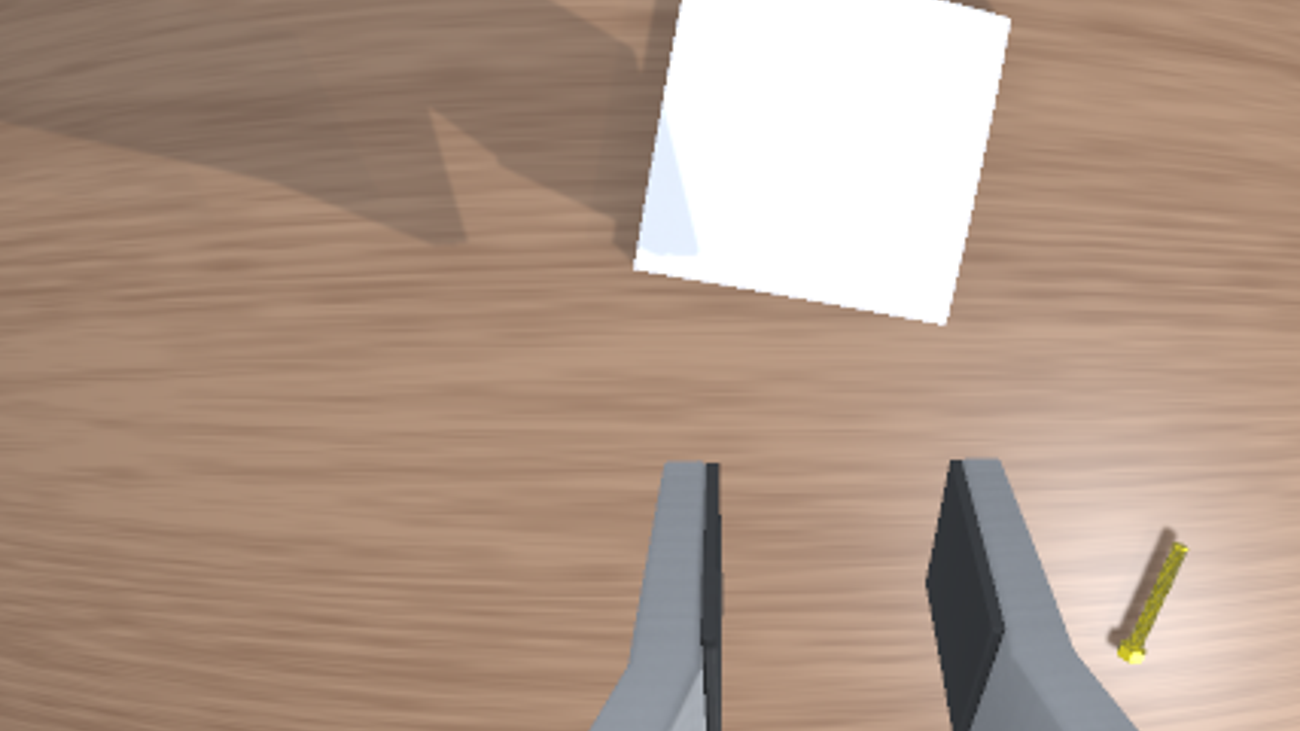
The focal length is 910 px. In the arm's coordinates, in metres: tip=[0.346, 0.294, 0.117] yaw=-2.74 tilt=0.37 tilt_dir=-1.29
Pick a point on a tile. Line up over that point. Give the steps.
Tile: pixel (820, 138)
Where the gripper would land: (788, 398)
Gap right in the image ≈ 0.005 m
Gap up in the image ≈ 0.048 m
Image right, in the arm's axes = (cos(yaw), sin(yaw)) = (cos(-2.74), sin(-2.74)) = (-0.920, -0.391)
Image up, in the arm's axes = (-sin(yaw), cos(yaw)) = (0.391, -0.920)
Move = gap right × image right + gap up × image up = 0.005 × (-0.920, -0.391) + 0.048 × (0.391, -0.920) = (0.014, -0.046) m
Target = tip + move = (0.346, 0.294) + (0.014, -0.046) = (0.360, 0.248) m
Length of the move = √(0.014² + (-0.046)²) = 0.048 m
Lined up already (within 0.02 m)? 0.048 ≥ 0.02, so no
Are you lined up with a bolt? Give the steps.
Bolt: pixel (1152, 610)
Where the gripper would land: (788, 398)
Gap right in the image ≈ 0.083 m
Gap up in the image ≈ -0.050 m
Image right, in the arm's axes = (cos(yaw), sin(yaw)) = (cos(-2.74), sin(-2.74)) = (-0.920, -0.391)
Image up, in the arm's axes = (-sin(yaw), cos(yaw)) = (0.391, -0.920)
Move = gap right × image right + gap up × image up = 0.083 × (-0.920, -0.391) + (-0.050) × (0.391, -0.920) = (-0.096, 0.014) m
Target = tip + move = (0.346, 0.294) + (-0.096, 0.014) = (0.250, 0.308) m
Length of the move = √((-0.096)² + 0.014²) = 0.097 m
Lined up (within 0.02 m)? 0.097 ≥ 0.02, so no
